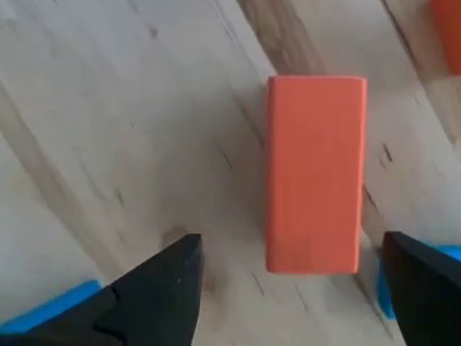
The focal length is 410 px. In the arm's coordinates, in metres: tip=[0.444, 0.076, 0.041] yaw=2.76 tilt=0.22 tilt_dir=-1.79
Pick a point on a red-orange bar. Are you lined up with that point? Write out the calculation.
Red-orange bar: pixel (315, 173)
Going straight down, the gripper lands at: (294, 231)
Gap right in the image: about 0.006 m
Gap up in the image: about 0.019 m
Image right, in the arm's axes = (cos(yaw), sin(yaw)) = (cos(2.76), sin(2.76)) = (-0.928, 0.372)
Image up, in the arm's axes = (-sin(yaw), cos(yaw)) = (-0.372, -0.928)
Move = gap right * image right + gap up * image up = 0.006 * (-0.928, 0.372) + 0.019 * (-0.372, -0.928) = (-0.013, -0.015) m
Target = tip + move = (0.444, 0.076) + (-0.013, -0.015) = (0.431, 0.061) m
Length of the move = sqrt((-0.013)^2 + (-0.015)^2) = 0.01985 m
Lined up (within 0.02 m)? 0.01985 < 0.02, so yes
